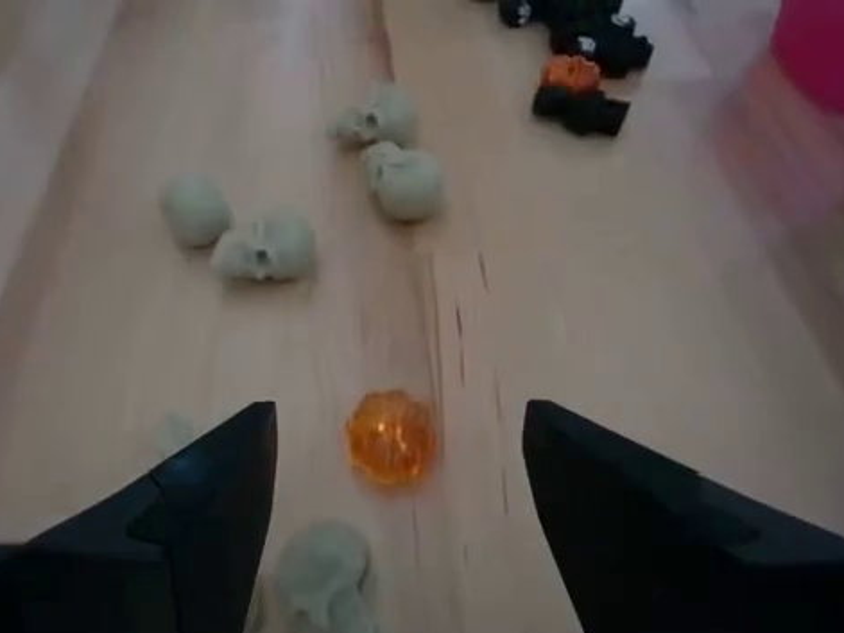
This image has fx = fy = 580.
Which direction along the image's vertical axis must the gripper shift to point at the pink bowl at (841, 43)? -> up
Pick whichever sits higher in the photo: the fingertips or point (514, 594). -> the fingertips
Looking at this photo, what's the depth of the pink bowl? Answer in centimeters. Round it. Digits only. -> 21
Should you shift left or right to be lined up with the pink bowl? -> right
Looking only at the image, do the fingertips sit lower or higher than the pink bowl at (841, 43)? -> lower
